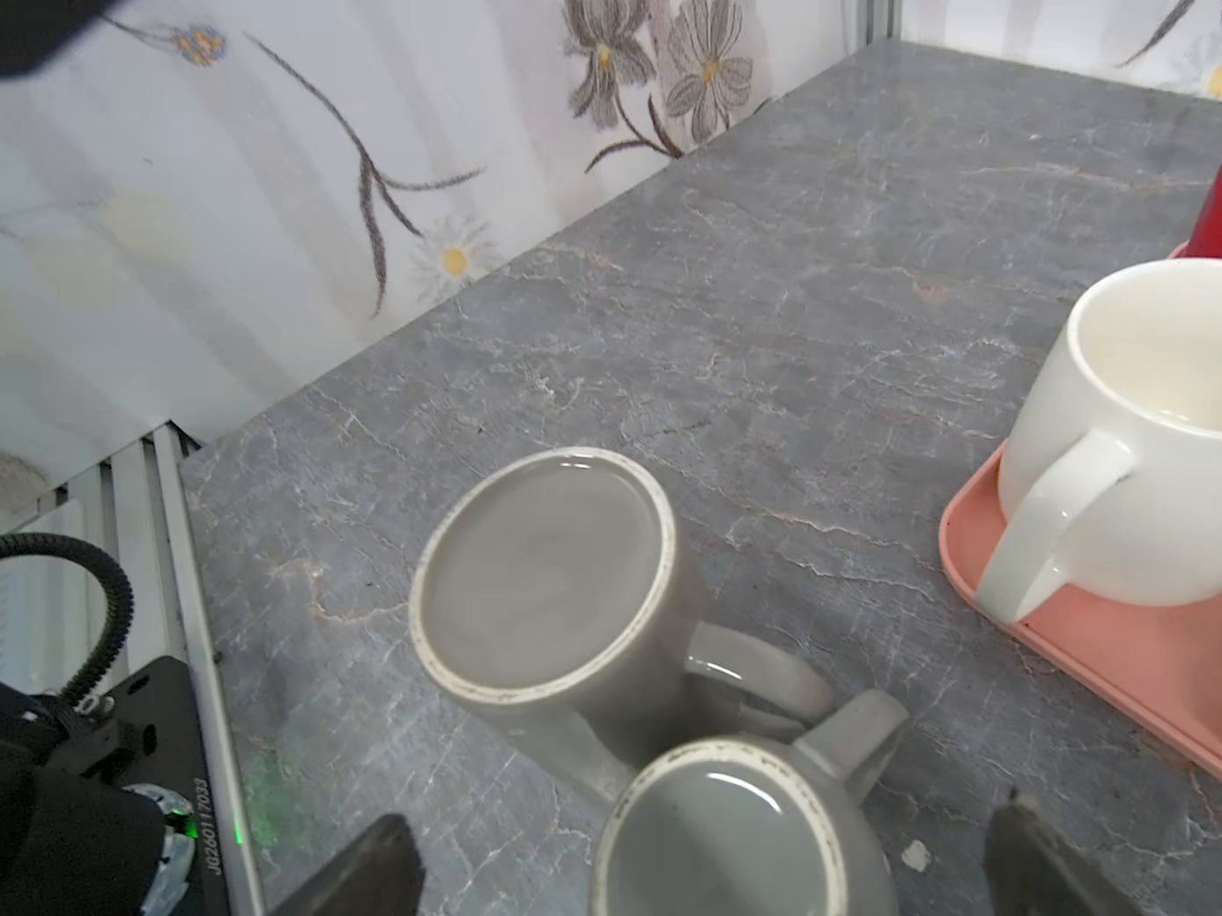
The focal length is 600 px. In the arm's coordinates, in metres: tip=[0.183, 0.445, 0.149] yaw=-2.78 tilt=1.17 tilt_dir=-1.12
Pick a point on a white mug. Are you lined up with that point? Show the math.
White mug: pixel (1185, 439)
Spot straight below the gripper: (729, 888)
Gap right in the image ≈ 0.135 m
Gap up in the image ≈ 0.100 m
Image right, in the arm's axes = (cos(yaw), sin(yaw)) = (cos(-2.78), sin(-2.78)) = (-0.935, -0.354)
Image up, in the arm's axes = (-sin(yaw), cos(yaw)) = (0.354, -0.935)
Move = gap right * image right + gap up * image up = 0.135 * (-0.935, -0.354) + 0.100 * (0.354, -0.935) = (-0.091, -0.141) m
New position = tip + move = (0.183, 0.445) + (-0.091, -0.141) = (0.092, 0.304) m
Length of the move = sqrt((-0.091)^2 + (-0.141)^2) = 0.168 m
Lined up (within 0.02 m)? 0.168 >= 0.02, so no
